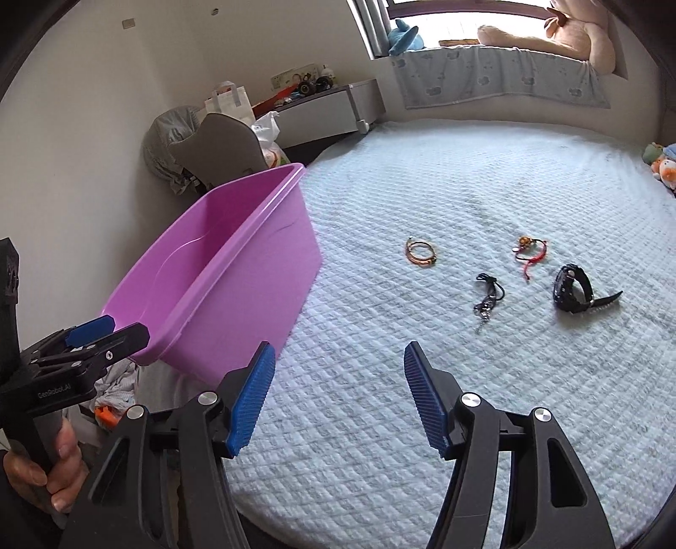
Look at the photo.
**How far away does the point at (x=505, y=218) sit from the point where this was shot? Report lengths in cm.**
Roughly 40.9 cm

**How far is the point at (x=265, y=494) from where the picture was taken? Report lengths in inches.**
Roughly 8.9 in

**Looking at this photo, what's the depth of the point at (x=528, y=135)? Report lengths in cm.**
Roughly 67.8 cm

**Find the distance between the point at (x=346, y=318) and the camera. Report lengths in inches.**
Roughly 14.9 in

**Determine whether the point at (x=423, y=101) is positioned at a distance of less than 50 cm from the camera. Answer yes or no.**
No

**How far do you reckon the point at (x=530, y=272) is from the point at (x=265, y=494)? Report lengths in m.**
Roughly 0.474 m

